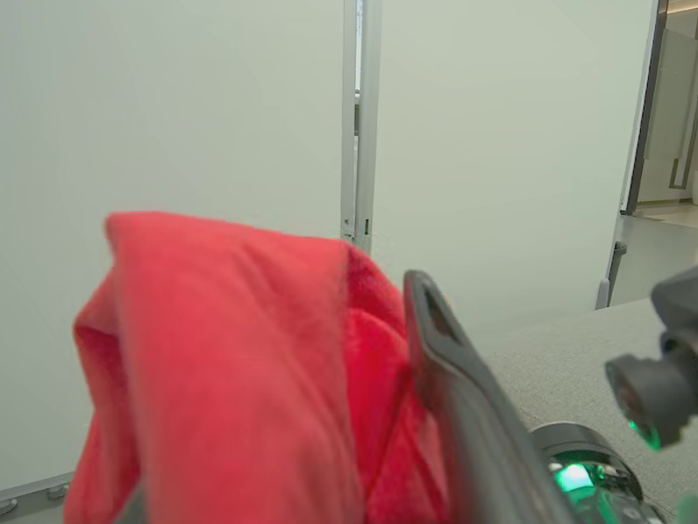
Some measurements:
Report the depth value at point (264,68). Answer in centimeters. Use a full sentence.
Looking through the camera, point (264,68) is about 75.3 cm away.
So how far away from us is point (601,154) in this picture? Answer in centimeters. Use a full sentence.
The depth of point (601,154) is 128.4 cm.
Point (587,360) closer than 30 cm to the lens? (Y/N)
N
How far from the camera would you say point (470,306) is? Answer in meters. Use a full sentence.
In camera coordinates, point (470,306) has a depth of 1.159 m.
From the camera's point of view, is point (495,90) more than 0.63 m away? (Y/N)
Y
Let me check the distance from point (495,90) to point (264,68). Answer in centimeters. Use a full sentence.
A straight line from point (495,90) to point (264,68) would be 57.1 cm long.
